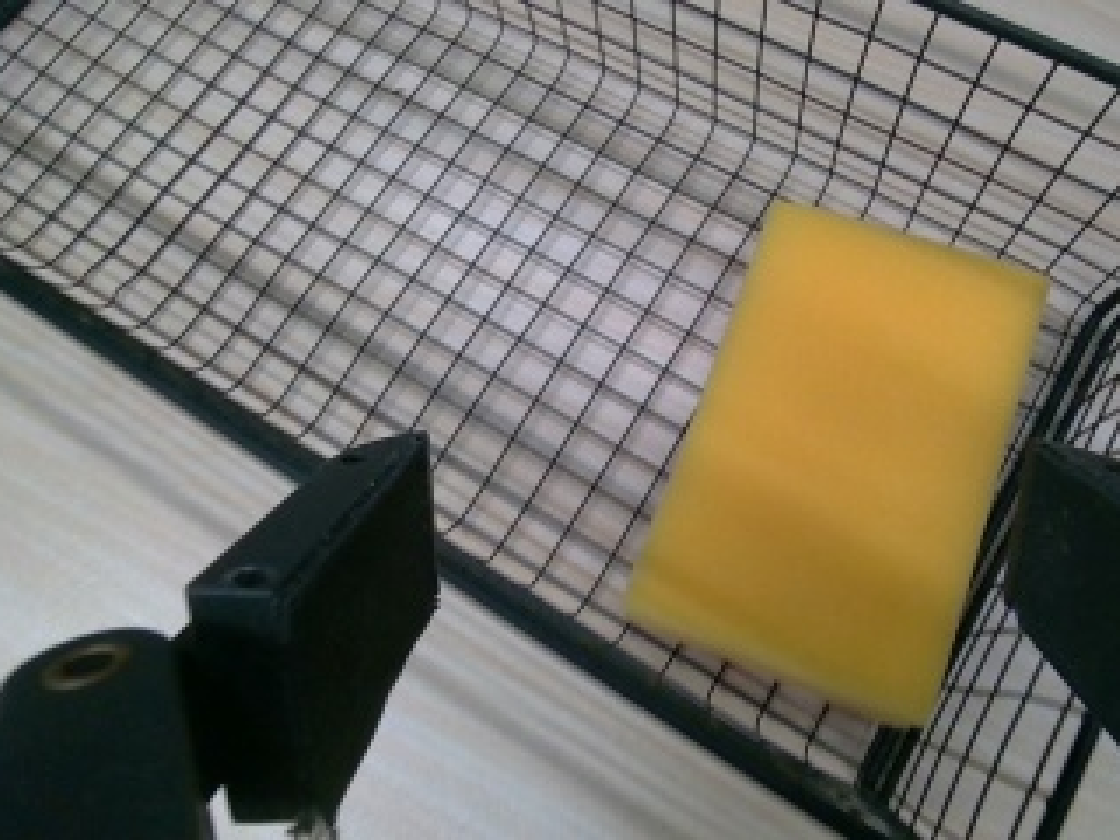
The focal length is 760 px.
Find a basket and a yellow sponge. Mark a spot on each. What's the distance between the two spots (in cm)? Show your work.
Basket: pixel (383, 218), depth ≈ 23.0 cm
Yellow sponge: pixel (803, 565), depth ≈ 15.7 cm
Offset in the image plane ≈ 14.4 cm
Depth offset = 23.0 − 15.7 = 7.3 cm
Straight-line distance = √(offset in the image plane² + depth offset²) = √(14.4² + 7.3²) = 16.1 cm
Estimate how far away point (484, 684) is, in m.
0.191
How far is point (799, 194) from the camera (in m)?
0.223
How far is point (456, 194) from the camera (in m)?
0.230
